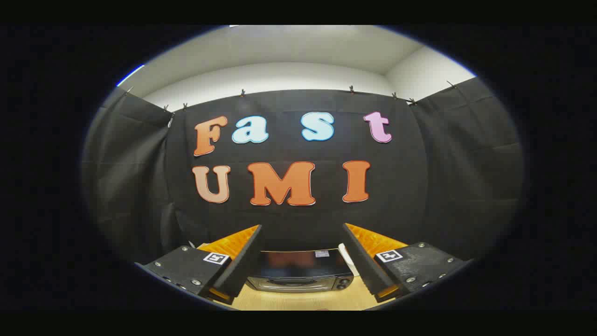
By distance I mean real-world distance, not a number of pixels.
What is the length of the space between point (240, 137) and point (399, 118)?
134.7 centimetres

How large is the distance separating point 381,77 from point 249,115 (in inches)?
96.78

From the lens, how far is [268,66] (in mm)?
1688

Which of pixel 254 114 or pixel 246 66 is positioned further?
pixel 246 66

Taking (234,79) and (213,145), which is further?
(234,79)

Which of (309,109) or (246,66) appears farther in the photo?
(246,66)

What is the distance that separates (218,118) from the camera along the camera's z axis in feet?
3.373

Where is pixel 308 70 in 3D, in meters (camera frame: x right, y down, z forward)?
(0.088, -1.740, 1.738)

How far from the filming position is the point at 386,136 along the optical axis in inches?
41.55

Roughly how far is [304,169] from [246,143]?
1.524 ft

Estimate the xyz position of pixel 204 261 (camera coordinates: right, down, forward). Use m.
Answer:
(-0.062, 0.064, 0.067)

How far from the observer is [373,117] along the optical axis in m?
1.064

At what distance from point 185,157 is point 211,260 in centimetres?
134.1

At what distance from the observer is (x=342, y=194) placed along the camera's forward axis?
3.290 ft

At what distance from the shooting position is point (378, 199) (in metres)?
1.004

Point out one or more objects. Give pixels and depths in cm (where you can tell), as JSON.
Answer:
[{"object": "wooden table", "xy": [298, 301]}, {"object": "dark toaster oven", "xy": [301, 271], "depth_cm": 49.8}]

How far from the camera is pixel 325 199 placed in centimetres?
99.8

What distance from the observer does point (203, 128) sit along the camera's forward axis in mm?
1016
